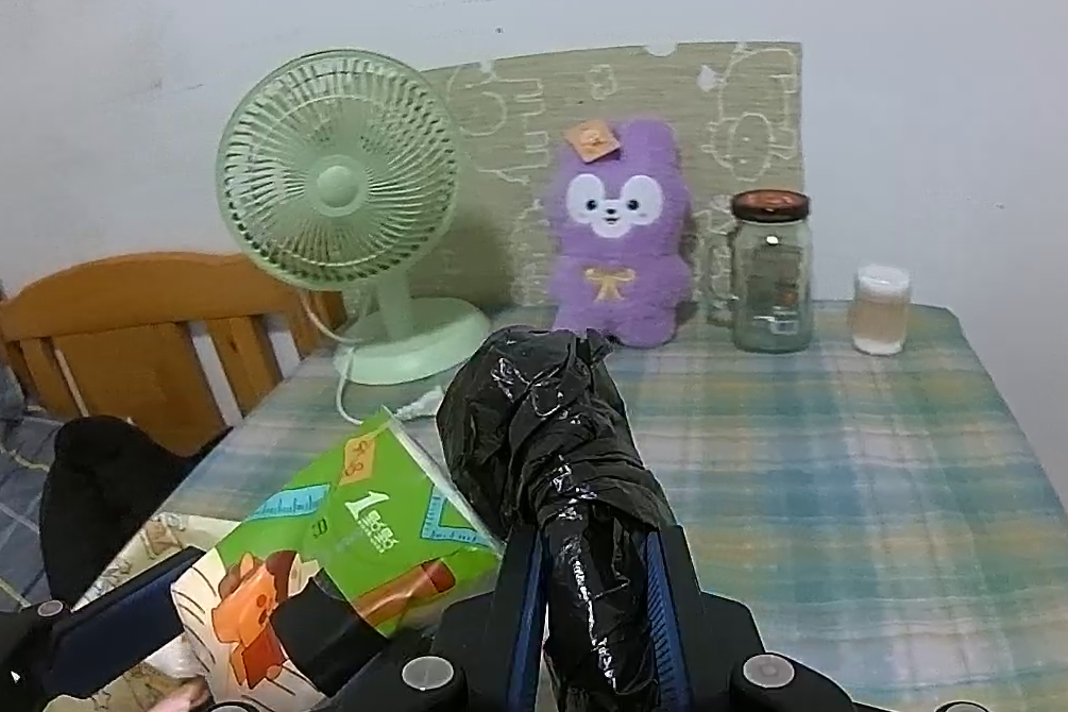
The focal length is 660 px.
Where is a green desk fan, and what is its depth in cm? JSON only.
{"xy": [335, 166], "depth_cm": 47.4}
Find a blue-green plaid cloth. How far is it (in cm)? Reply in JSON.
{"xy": [878, 506], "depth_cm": 39.9}
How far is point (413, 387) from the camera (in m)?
0.605
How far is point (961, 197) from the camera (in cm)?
59.2
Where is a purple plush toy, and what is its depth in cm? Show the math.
Location: (619, 208)
Endpoints: (557, 234), (682, 232)
Apparent size = sqrt((682 - 557)^2 + (234 - 232)^2) = 125 px
Actual size ≈ 11.7 cm
Distance = focal length * actual size / apparent size = 660 * 11.7 / 125 = 61.8 cm
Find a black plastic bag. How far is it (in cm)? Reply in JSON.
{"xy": [536, 435], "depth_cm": 12.0}
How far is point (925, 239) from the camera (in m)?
0.623
